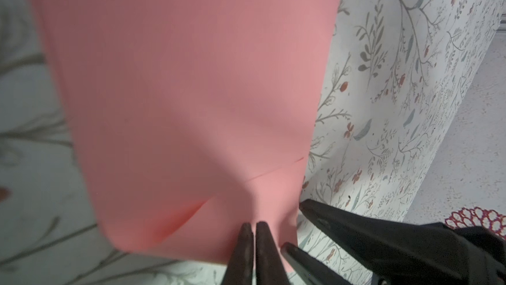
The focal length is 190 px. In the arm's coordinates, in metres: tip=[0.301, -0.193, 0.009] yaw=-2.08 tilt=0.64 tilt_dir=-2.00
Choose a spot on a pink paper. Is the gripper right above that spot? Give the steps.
Pink paper: pixel (210, 67)
Where the gripper would land: (243, 220)
Gap right in the picture: about -0.011 m
Gap up in the picture: about 0.074 m
Picture right, in the arm's axes = (cos(yaw), sin(yaw)) = (cos(-2.08), sin(-2.08)) = (-0.487, -0.873)
Picture up, in the arm's axes = (-sin(yaw), cos(yaw)) = (0.873, -0.487)
Move = gap right * picture right + gap up * picture up = -0.011 * (-0.487, -0.873) + 0.074 * (0.873, -0.487) = (0.070, -0.026) m
New position = tip + move = (0.301, -0.193) + (0.070, -0.026) = (0.371, -0.219) m
Length of the move = sqrt(0.070^2 + (-0.026)^2) = 0.075 m
Lined up (within 0.02 m)? 0.075 >= 0.02, so no
